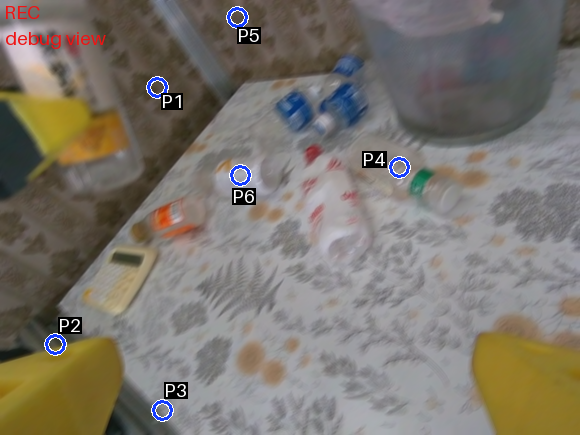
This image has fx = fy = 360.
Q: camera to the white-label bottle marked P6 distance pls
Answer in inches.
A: Looks like 23.0 in.
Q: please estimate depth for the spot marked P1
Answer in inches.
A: I'd estimate 34.4 in.
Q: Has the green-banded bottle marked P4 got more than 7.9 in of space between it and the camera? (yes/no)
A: Yes
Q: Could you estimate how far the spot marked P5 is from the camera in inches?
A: Estimated at 31.5 in.
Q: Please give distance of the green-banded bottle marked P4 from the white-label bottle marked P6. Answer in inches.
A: Around 10.3 in.
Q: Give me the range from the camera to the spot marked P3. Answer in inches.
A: Its depth is about 17.7 in.
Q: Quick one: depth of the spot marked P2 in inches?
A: 25.1 in or so.
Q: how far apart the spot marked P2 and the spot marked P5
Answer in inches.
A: About 30.3 in, straight-line.
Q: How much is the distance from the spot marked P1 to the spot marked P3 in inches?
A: Around 28.8 in, point to point.
